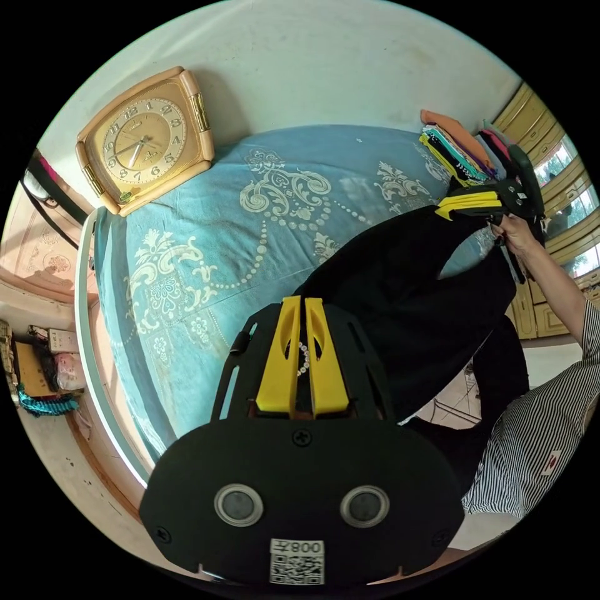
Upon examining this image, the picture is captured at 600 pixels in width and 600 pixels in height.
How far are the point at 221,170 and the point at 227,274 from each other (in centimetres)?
41.2

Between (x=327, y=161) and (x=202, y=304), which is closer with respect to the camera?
(x=202, y=304)

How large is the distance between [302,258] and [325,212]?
0.570ft

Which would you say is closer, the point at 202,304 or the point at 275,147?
the point at 202,304

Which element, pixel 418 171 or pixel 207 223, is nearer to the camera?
pixel 207 223

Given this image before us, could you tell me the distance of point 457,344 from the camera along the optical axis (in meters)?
0.44

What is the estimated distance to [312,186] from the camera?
0.50 meters

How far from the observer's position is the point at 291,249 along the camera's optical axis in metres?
0.46

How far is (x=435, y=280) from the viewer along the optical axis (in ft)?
1.58

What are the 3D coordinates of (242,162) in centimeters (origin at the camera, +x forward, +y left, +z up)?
(49.2, 21.8, 52.2)

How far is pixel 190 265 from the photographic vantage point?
424 mm

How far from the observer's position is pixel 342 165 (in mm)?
529

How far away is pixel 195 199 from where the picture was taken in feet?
1.50

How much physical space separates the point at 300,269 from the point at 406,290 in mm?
302

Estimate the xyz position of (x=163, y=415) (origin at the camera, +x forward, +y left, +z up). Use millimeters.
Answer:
(347, 398, -311)

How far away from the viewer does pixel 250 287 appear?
0.43 meters

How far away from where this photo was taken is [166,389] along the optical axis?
0.36 m

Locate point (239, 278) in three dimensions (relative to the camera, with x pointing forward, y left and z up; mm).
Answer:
(432, 164, 71)

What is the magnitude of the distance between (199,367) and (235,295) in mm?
207

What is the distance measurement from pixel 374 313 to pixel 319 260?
0.640 feet

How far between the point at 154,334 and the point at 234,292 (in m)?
0.27
